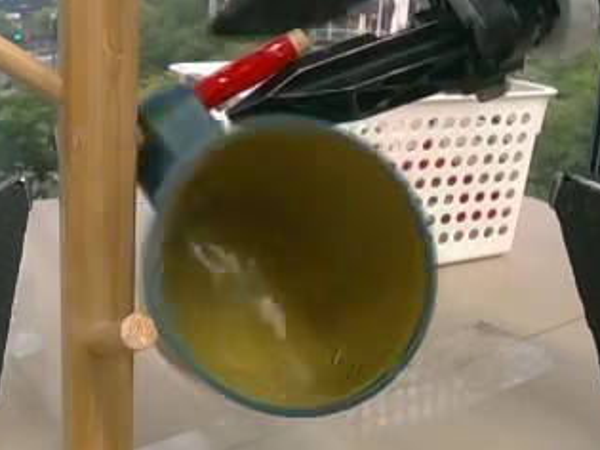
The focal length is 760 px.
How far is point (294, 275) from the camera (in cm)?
22.4
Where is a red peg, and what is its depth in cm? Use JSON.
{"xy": [252, 67], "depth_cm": 21.4}
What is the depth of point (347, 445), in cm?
36.1
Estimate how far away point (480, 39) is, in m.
0.230
